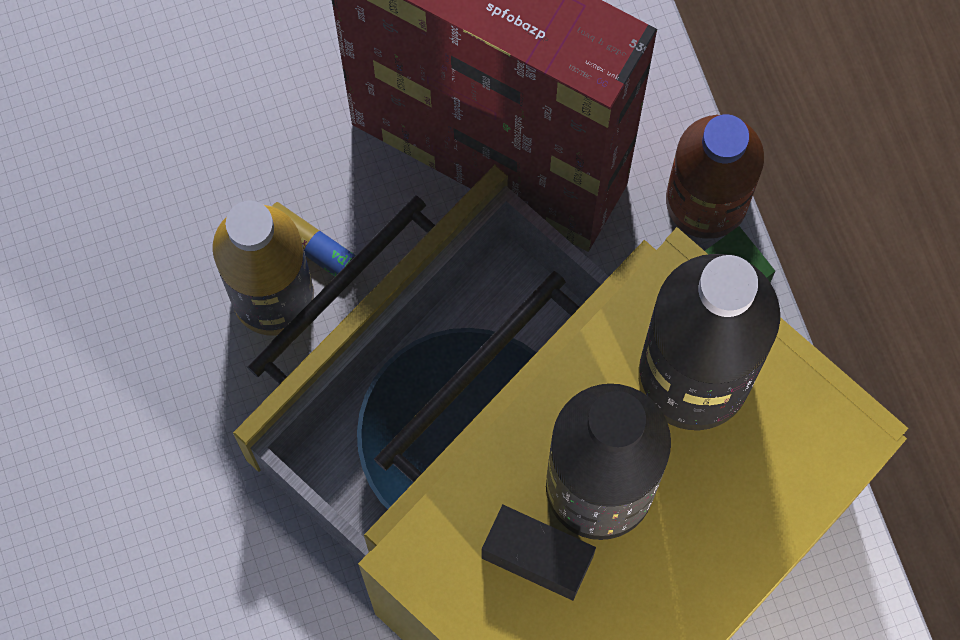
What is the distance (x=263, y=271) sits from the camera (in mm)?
1520

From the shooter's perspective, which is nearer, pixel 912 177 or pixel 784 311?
pixel 784 311

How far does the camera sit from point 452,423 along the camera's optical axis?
1.616m

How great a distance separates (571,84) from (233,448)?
0.408 meters

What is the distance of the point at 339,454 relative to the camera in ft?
5.297

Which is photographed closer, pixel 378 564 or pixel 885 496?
pixel 378 564

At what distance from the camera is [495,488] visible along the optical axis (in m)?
1.393

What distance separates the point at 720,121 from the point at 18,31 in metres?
0.531

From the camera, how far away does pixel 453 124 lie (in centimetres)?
156.3

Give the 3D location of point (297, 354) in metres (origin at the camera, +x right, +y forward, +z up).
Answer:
(-0.129, 1.647, -0.024)

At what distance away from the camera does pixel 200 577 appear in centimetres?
160.7

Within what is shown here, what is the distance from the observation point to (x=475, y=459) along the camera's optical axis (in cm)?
139.8

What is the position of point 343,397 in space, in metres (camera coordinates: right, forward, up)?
(-0.095, 1.617, -0.054)

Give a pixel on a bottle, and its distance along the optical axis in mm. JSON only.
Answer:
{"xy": [714, 176], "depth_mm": 1564}

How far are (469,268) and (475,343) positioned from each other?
7.1cm

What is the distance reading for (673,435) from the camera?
140.1 cm

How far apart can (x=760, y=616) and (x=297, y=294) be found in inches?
15.24
